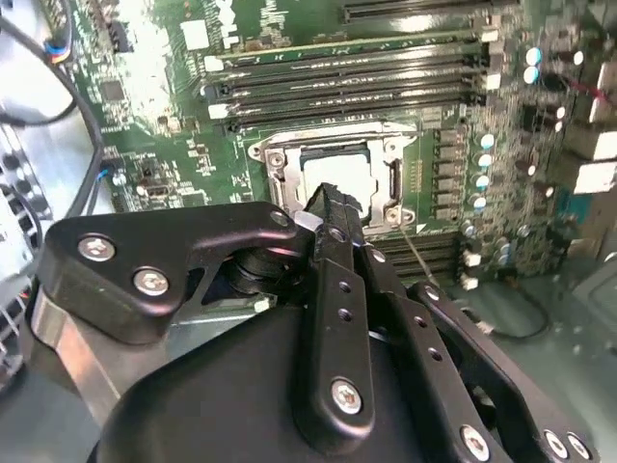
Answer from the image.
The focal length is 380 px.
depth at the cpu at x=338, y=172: 23 cm.
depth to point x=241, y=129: 22 cm.
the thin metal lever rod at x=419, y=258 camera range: 27 cm.
